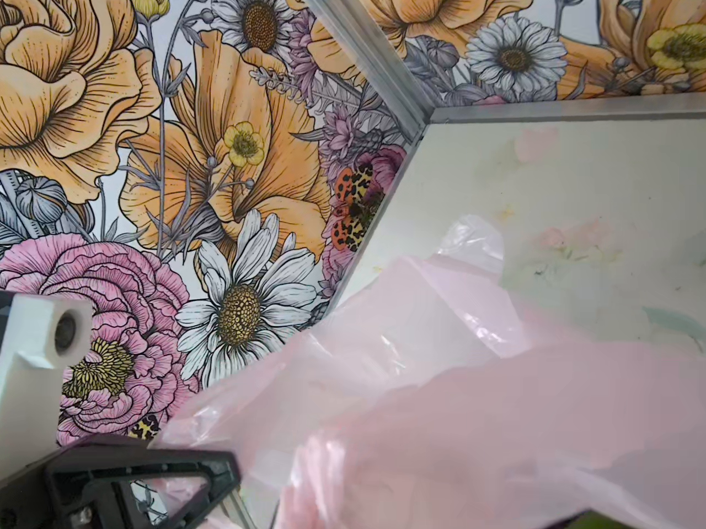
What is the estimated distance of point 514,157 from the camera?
21.95 inches

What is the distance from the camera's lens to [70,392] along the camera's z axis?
1.517 feet

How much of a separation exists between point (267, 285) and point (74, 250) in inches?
11.45

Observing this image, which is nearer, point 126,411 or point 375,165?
point 126,411

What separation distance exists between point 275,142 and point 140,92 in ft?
0.640

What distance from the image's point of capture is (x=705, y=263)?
386mm

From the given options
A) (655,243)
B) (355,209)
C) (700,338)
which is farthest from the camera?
(355,209)

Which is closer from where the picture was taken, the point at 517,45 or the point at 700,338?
the point at 700,338

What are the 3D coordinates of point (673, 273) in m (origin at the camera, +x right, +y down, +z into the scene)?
(0.293, 0.011, 0.396)

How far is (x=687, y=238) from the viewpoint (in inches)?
15.86

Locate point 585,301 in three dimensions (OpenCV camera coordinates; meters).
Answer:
(0.238, 0.039, 0.428)

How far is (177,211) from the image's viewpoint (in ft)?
1.663

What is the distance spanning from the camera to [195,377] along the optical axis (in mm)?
582

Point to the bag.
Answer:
(524, 413)

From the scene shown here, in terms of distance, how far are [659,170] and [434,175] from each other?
0.266m

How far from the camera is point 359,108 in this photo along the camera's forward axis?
0.668 m

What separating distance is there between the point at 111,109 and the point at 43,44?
3.18 inches

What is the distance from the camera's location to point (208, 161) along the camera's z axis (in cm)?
52.0
